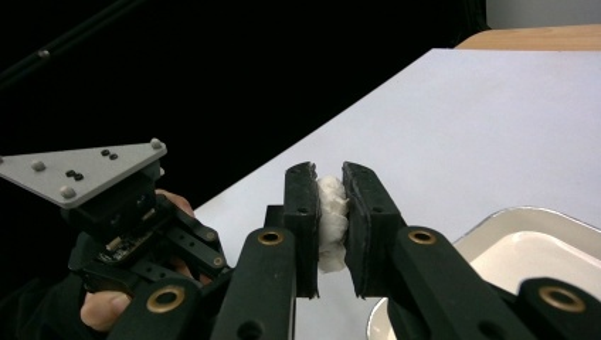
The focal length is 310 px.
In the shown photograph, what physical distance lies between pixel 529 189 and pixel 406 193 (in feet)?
0.324

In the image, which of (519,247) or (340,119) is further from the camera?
(340,119)

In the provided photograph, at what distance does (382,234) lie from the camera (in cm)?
7.7

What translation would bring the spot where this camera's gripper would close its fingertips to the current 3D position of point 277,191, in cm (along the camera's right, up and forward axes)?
(-4.0, -2.5, 31.6)

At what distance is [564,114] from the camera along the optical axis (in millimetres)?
280

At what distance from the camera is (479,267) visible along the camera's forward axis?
0.693ft

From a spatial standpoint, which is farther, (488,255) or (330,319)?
(330,319)

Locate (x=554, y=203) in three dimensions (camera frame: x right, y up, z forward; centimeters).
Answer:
(18.4, -2.4, 22.1)

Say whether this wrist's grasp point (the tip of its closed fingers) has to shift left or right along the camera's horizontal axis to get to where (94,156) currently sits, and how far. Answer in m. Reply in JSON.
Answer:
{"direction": "left", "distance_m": 0.115}

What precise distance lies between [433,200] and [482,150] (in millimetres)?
74

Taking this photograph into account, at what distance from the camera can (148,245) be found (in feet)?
0.635

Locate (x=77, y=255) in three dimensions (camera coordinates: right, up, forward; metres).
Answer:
(-0.131, -0.051, 0.180)

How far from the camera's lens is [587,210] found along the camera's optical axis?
20.6 cm

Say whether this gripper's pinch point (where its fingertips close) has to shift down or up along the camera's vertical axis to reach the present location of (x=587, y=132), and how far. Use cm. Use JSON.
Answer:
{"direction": "up", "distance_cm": 3.7}

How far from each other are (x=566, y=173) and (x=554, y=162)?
0.015 m

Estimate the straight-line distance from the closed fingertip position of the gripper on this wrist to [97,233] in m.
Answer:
0.132

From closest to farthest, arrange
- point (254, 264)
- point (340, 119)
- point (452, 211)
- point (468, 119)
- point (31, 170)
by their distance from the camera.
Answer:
point (254, 264) < point (31, 170) < point (452, 211) < point (468, 119) < point (340, 119)

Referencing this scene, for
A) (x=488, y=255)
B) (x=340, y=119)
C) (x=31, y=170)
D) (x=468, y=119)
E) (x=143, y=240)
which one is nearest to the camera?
(x=31, y=170)

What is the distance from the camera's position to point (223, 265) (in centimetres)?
19.8

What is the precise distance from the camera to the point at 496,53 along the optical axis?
0.425 meters

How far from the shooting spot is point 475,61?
0.438m

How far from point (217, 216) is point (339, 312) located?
0.269 metres

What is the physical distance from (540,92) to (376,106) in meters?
0.211

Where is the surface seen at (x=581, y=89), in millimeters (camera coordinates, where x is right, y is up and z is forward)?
(270, 76, 293)

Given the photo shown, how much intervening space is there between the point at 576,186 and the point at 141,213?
301 millimetres

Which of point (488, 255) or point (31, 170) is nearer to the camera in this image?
point (31, 170)

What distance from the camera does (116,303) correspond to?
18.0cm
